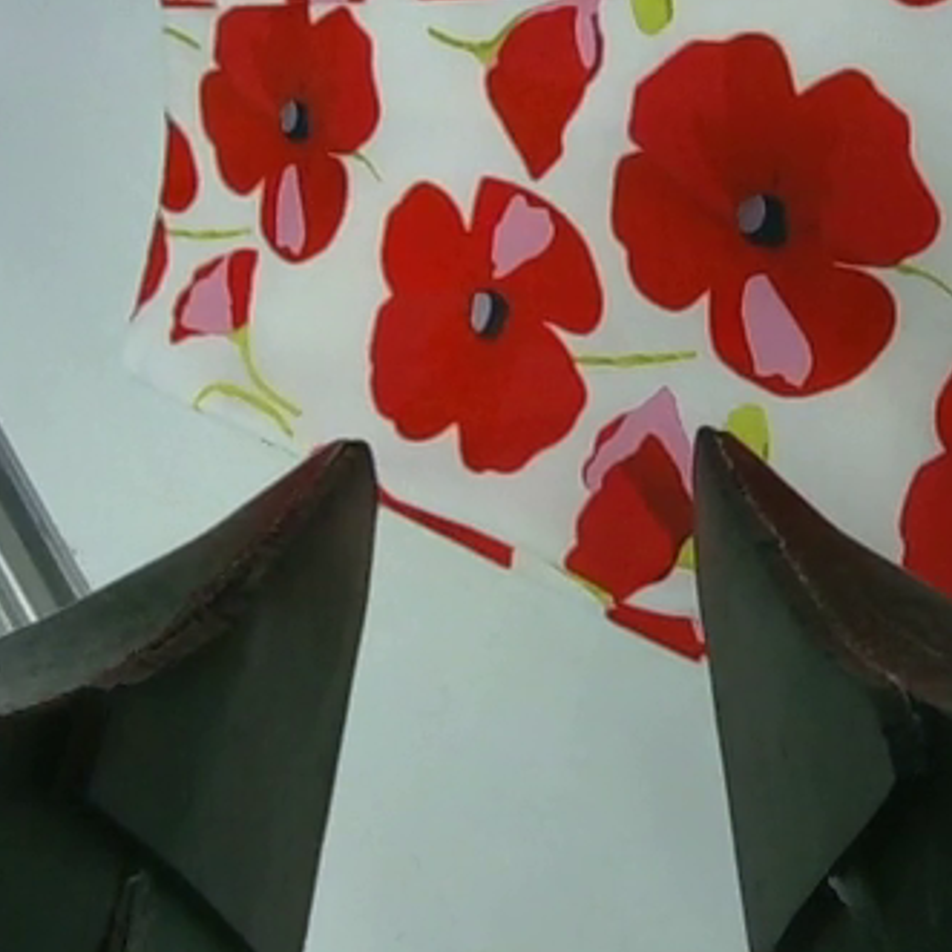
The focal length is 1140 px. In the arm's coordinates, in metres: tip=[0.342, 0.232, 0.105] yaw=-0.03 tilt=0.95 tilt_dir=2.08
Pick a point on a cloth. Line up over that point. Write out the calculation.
Cloth: at (901, 47)
Where the gripper would land: (769, 385)
Error right in the image ≈ 0.026 m
Error up in the image ≈ 0.057 m
Image right, in the arm's axes = (cos(yaw), sin(yaw)) = (cos(-0.03), sin(-0.03)) = (1.000, -0.030)
Image up, in the arm's axes = (-sin(yaw), cos(yaw)) = (0.030, 1.000)
Move = error right · image right + error up · image up = 0.026 · (1.000, -0.030) + 0.057 · (0.030, 1.000) = (0.028, 0.056) m
New position = tip + move = (0.342, 0.232) + (0.028, 0.056) = (0.370, 0.288) m
Distance to move = √(0.028² + 0.056²) = 0.063 m
Lined up before moving (within 0.02 m)? 0.063 ≥ 0.02, so no
